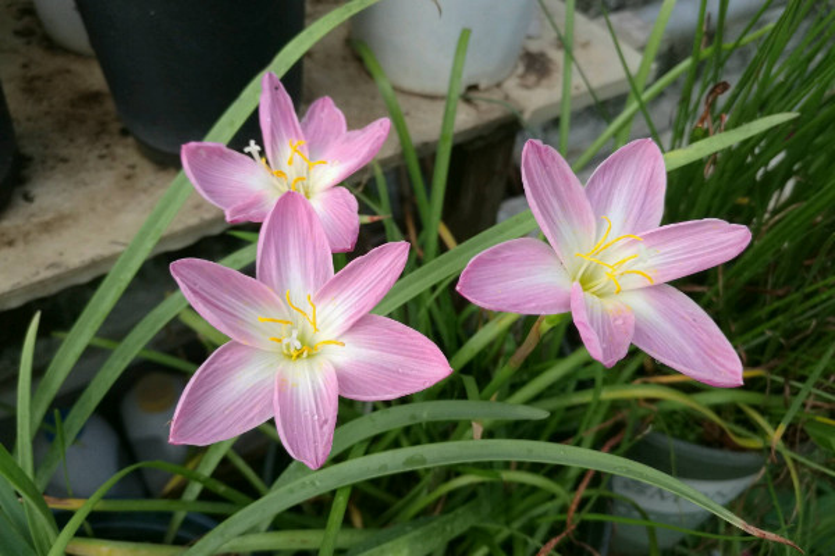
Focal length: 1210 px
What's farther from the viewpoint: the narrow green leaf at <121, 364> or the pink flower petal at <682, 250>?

The narrow green leaf is further.

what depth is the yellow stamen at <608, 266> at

The depth is 0.295 m.

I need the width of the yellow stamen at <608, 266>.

Looks like 0.018 m.

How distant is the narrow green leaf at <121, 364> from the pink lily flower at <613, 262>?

I'd say 0.143 m.

